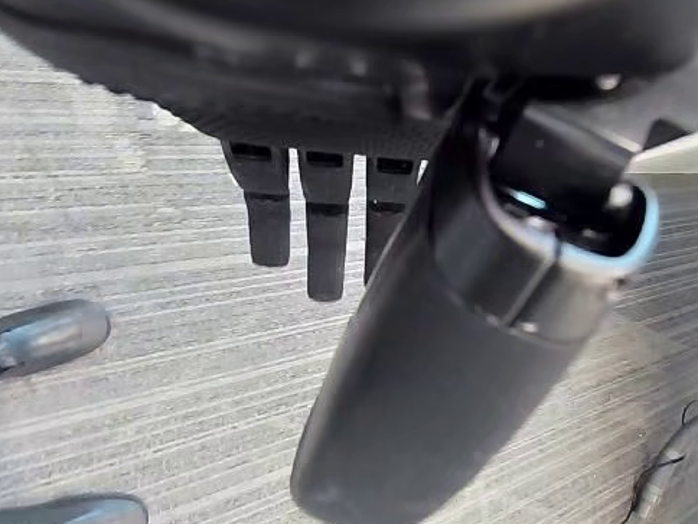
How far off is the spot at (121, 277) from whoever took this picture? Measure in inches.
22.9 in
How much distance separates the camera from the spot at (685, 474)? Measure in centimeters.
98.7 cm
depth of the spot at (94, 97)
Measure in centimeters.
58.3 cm
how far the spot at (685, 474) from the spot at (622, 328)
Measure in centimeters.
43.7 cm
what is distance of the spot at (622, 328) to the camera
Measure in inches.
36.2 in
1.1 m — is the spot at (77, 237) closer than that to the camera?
yep
